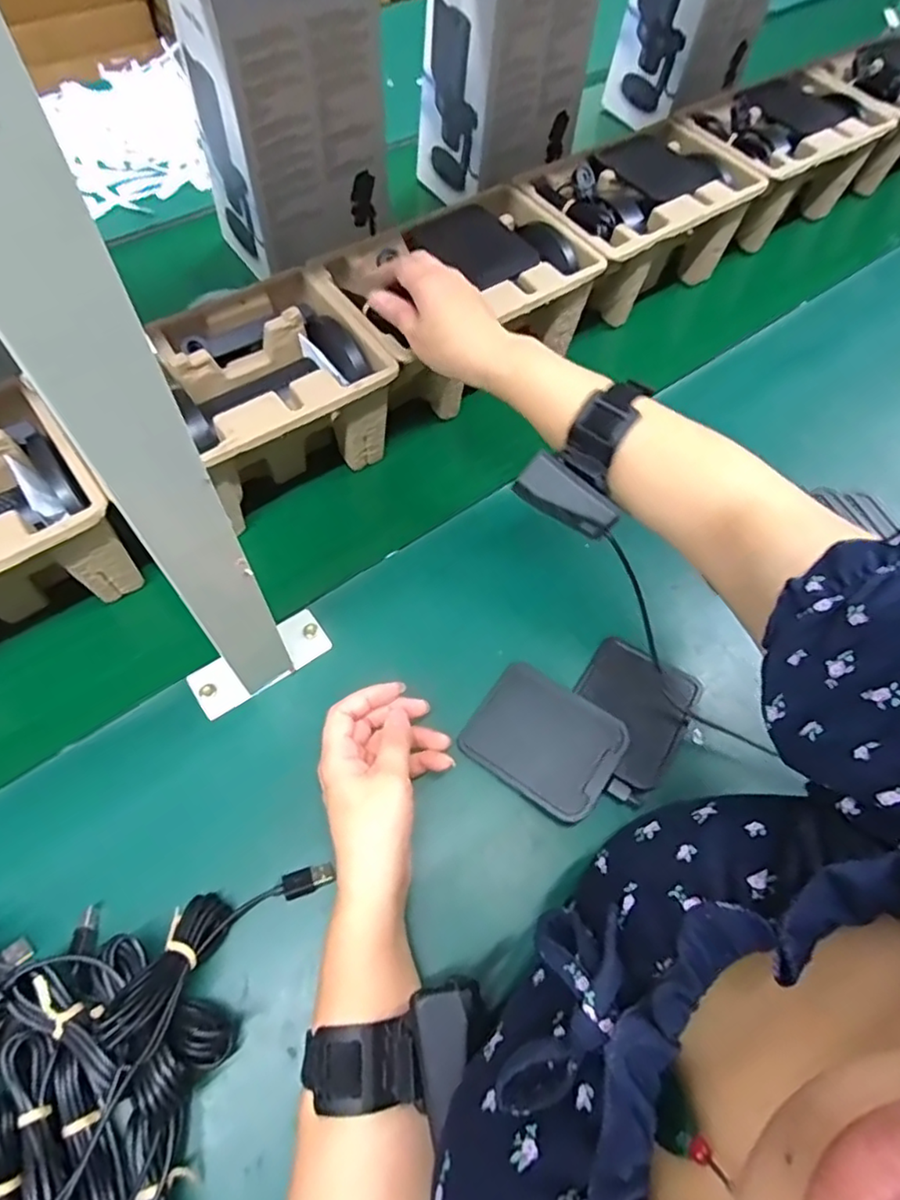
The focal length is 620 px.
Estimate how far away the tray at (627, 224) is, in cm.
65.0
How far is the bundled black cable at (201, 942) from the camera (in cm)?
35.8
